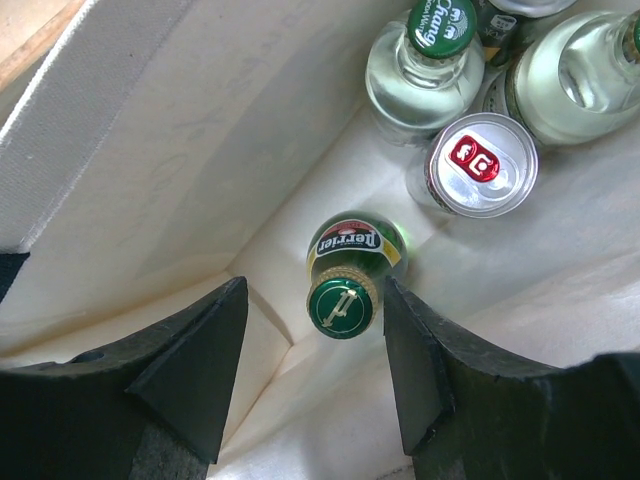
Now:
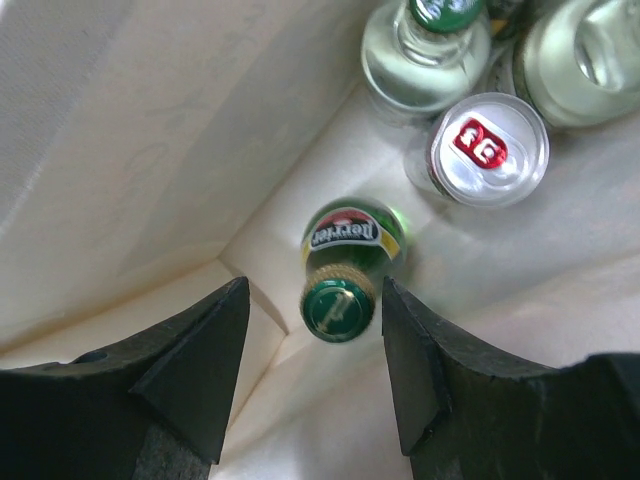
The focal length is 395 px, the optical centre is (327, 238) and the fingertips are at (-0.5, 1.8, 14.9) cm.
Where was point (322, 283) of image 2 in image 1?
[328, 282]
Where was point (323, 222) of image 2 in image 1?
[328, 232]
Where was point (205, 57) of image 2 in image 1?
[226, 78]
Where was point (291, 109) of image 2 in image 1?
[300, 127]
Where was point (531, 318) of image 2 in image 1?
[524, 321]
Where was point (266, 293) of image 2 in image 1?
[271, 304]
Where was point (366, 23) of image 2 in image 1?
[370, 50]
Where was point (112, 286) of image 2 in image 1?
[130, 289]
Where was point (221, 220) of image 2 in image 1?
[231, 231]
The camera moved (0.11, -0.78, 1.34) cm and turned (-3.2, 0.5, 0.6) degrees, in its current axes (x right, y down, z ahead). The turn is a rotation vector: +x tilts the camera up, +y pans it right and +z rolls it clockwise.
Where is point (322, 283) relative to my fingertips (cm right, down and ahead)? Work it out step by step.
In image 1: (328, 282)
Lens distortion: small
Corrected for the turn = (328, 282) rotated by (3.2, -0.5, -0.6) degrees = (325, 260)
Shift in y = 260 - 283 = -23 px
Pixels from centre = 260 - 238 = 22 px
Depth = (focal length × move down - pixels from centre × move ahead) / shift = (395 × (-0.78) - 22 × 1.34) / (-23) = (-308.1 - 29.48) / (-23) = -337.58 / (-23) = 14.7 cm
Right of the camera = (x - centre x) × depth / focal length = (322 - 327) × 14.7 / 395 = -0.2 cm
Down from the camera = (y - centre y) × depth / focal length = (283 - 238) × 14.7 / 395 = 1.7 cm
Offset = (right, down, depth) - fingertips = (-0.2, 1.7, 14.7) - (-0.5, 1.8, 14.9) = (0.3, -0.1, -0.2) cm
Would closing now pinch that exact spot? yes
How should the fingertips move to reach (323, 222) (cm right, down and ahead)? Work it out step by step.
In image 1: (328, 232)
Lens distortion: small
Corrected for the turn = (328, 232) rotated by (3.2, -0.5, -0.6) degrees = (324, 210)
Shift in y = 210 - 222 = -12 px
Pixels from centre = 210 - 238 = -28 px
Depth = (focal length × move down - pixels from centre × move ahead) / shift = (395 × (-0.78) - (-28) × 1.34) / (-12) = (-308.1 - (-37.52)) / (-12) = -270.58 / (-12) = 22.5 cm
Right of the camera = (x - centre x) × depth / focal length = (323 - 327) × 22.5 / 395 = -0.2 cm
Down from the camera = (y - centre y) × depth / focal length = (222 - 238) × 22.5 / 395 = -0.9 cm
Offset = (right, down, depth) - fingertips = (-0.2, -0.9, 22.5) - (-0.5, 1.8, 14.9) = (0.3, -2.7, 7.6) cm
Would closing now pinch that exact spot? no
